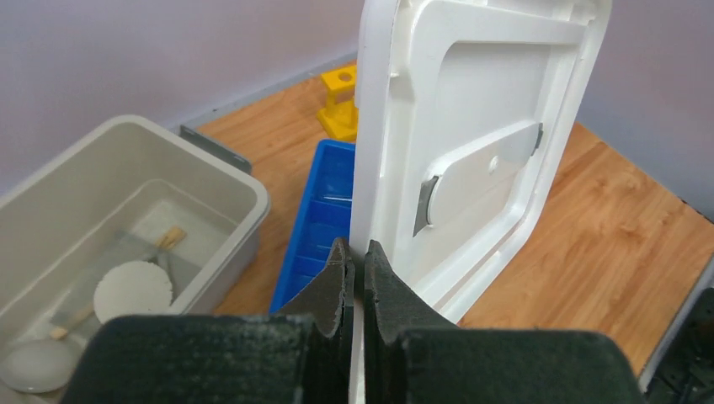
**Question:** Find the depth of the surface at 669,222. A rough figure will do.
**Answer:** 64 cm

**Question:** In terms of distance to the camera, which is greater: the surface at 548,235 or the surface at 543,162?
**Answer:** the surface at 548,235

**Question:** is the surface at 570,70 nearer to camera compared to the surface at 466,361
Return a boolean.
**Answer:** false

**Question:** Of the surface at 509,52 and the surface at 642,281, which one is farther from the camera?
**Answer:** the surface at 642,281

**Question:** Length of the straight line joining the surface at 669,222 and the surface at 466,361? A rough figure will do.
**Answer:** 81 cm

